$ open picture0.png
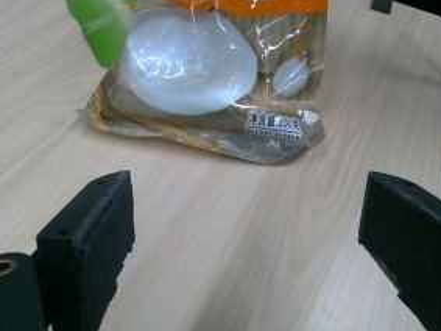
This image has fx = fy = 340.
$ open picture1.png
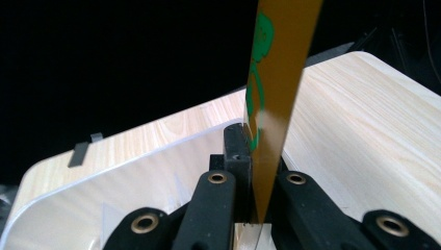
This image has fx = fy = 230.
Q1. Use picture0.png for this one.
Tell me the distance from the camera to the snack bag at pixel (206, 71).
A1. 20.6 centimetres, roughly.

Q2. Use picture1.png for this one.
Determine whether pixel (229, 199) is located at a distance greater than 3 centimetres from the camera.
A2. yes

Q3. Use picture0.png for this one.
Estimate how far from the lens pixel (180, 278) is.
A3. I'd estimate 16.0 centimetres.

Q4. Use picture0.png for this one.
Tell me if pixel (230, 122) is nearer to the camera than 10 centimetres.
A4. no

